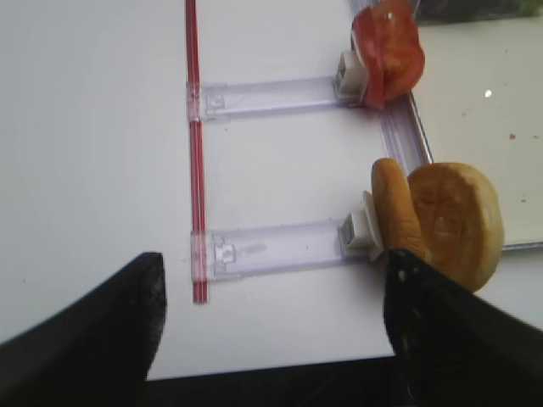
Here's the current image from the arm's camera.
[request] dist the spot at pixel (377,106) to the spot at pixel (221,198)? I need it in cm. Roughly is fine. Write numbers in words.
[reply] Fifteen centimetres.
[request] Which one is more in the foreground, the spot at pixel (221,33) or the spot at pixel (221,198)?
[reply] The spot at pixel (221,198).
[request] How far does the camera sit from the spot at pixel (248,274)? I need it in cm. Roughly is fine. Write numbers in words.
[reply] Thirty-one centimetres.
[request] Which one is farther, camera-wise: the spot at pixel (220,357) or the spot at pixel (377,106)?
[reply] The spot at pixel (377,106).
[request] How far does the camera sit from the spot at pixel (371,257)? I need it in cm. Roughly is fine. Write numbers in words.
[reply] Thirty centimetres.
